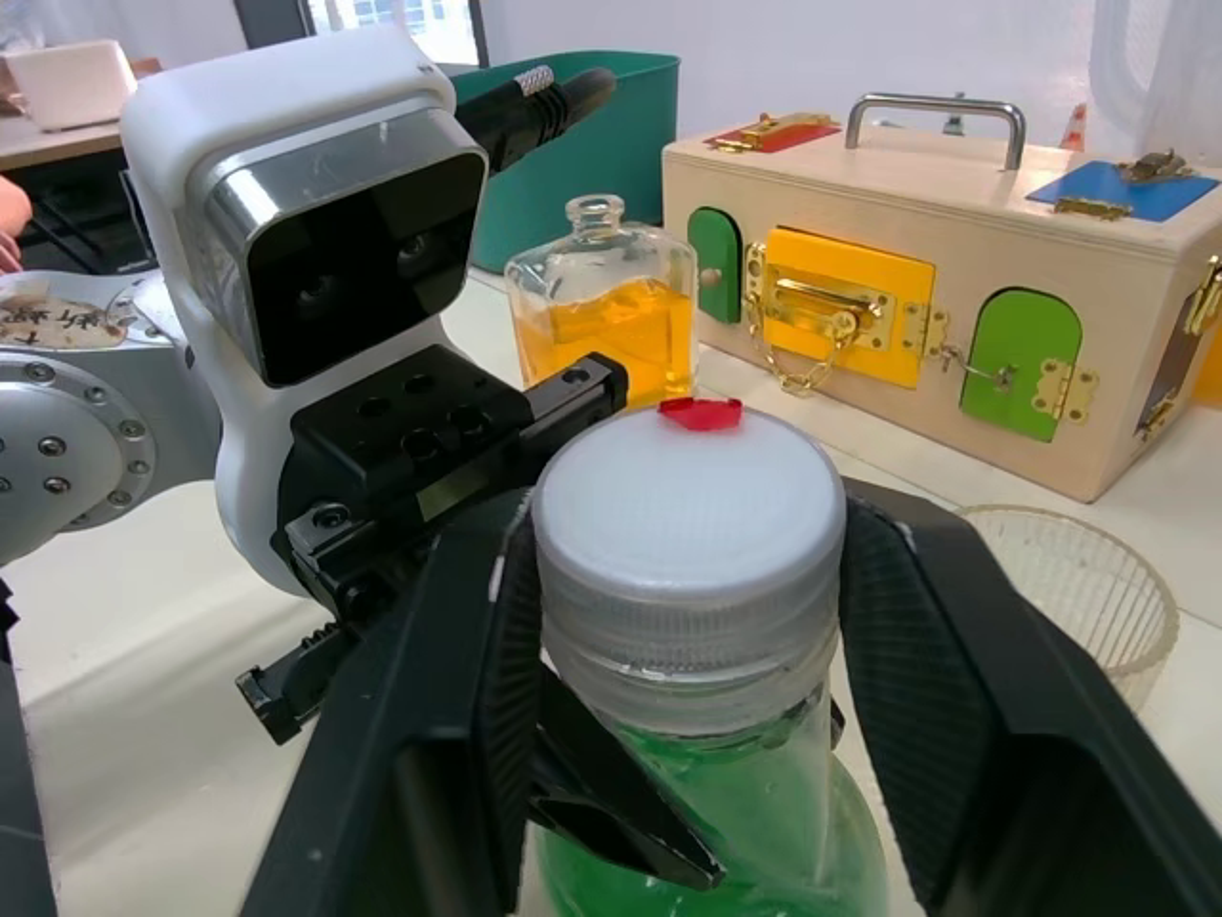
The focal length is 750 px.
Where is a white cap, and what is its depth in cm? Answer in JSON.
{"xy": [690, 545], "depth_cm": 8.2}
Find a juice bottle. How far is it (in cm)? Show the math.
Pixel: (608, 287)
Edge pixels: (510, 300), (692, 300)
Span in pixels = 692 - 510 = 182 px
Actual span ~ 9.5 cm
Depth = focal length * actual span / span in pixels = 750 * 9.5 / 182 = 39.1 cm
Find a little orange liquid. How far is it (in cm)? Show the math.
Pixel: (638, 323)
Edge pixels: (517, 348), (691, 340)
Span in pixels = sqrt((691 - 517)**2 + (348 - 340)**2) = 174 px
Actual span ~ 9.3 cm
Depth = focal length * actual span / span in pixels = 750 * 9.3 / 174 = 40.1 cm
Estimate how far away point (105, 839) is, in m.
0.261
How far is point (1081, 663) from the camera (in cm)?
6.1
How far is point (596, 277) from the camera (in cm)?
37.9
